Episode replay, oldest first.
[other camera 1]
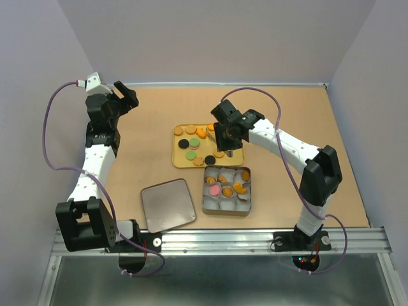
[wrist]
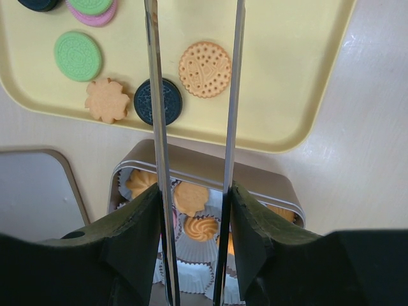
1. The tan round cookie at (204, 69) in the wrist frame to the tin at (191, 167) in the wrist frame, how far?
9.0 centimeters
